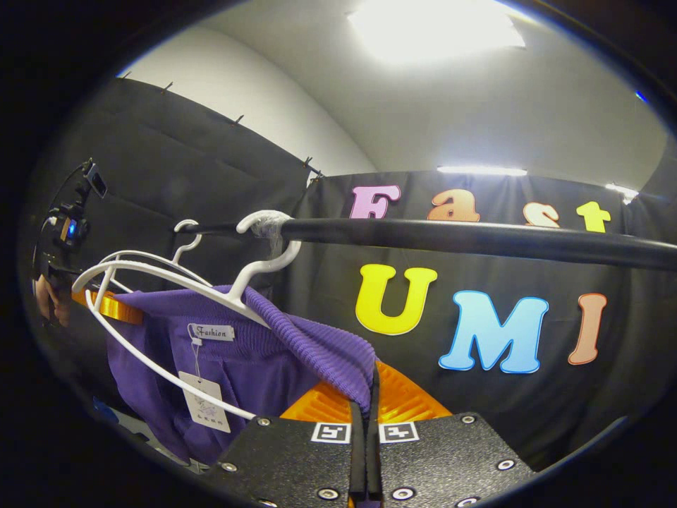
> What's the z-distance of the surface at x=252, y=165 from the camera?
115.5 cm
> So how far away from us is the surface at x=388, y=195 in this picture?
105.3 cm
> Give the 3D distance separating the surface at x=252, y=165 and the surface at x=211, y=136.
33.2 cm
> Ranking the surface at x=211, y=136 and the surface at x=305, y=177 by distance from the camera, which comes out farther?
the surface at x=305, y=177
